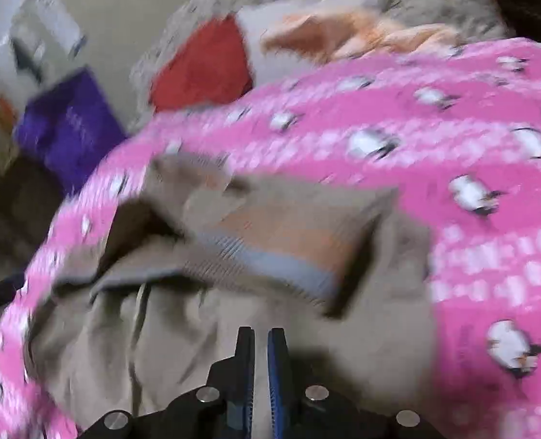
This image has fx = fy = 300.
Q: Quick one: depth of point (23, 297)? Report lengths in centimetres. Number only.
A: 42.7
Q: Quick one: depth of point (411, 202)? Report lengths in centimetres. Number only.
A: 23.8
Q: Quick one: depth of point (283, 392)? Report lengths in centimetres. Number only.
A: 7.7
Q: Quick one: depth of point (204, 395)? Report lengths in centimetres. Number only.
A: 7.1
Q: Quick one: depth of point (454, 314)? Report lengths in centimetres. Number only.
A: 17.6
Q: Quick one: depth of point (487, 418)? Report lengths in centimetres. Number only.
A: 11.4
Q: the depth at point (40, 157)? Report lengths in centimetres. Number only.
A: 64.7
